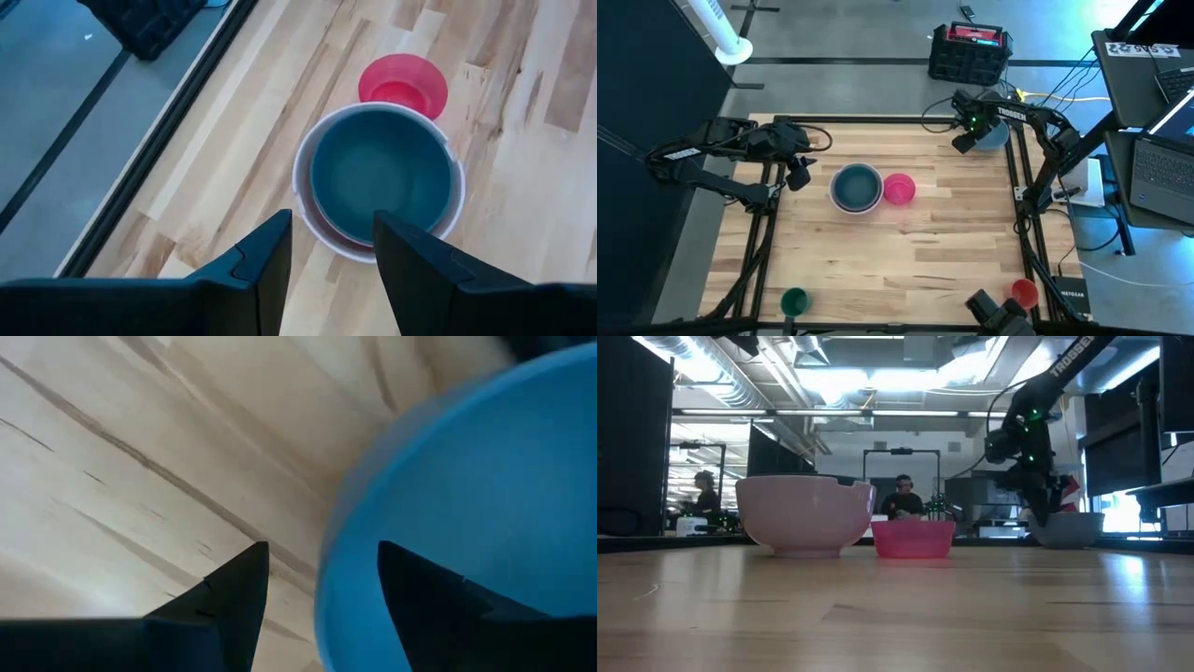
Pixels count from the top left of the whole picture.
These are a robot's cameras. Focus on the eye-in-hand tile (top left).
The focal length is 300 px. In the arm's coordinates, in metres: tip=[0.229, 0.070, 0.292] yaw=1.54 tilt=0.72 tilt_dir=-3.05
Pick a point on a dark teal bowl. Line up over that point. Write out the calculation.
Dark teal bowl: at (382, 180)
Where the gripper would land: (336, 268)
Gap right in the image: about 0.060 m
Gap up in the image: about 0.099 m
Image right, in the arm's axes = (cos(yaw), sin(yaw)) = (cos(1.54), sin(1.54)) = (0.031, 1.000)
Image up, in the arm's axes = (-sin(yaw), cos(yaw)) = (-1.000, 0.031)
Move = gap right * image right + gap up * image up = 0.060 * (0.031, 1.000) + 0.099 * (-1.000, 0.031) = (-0.097, 0.063) m
Target = tip + move = (0.229, 0.070) + (-0.097, 0.063) = (0.132, 0.133) m
Length of the move = sqrt((-0.097)^2 + 0.063^2) = 0.116 m
Already lined up (within 0.02 m)? 0.116 >= 0.02, so no
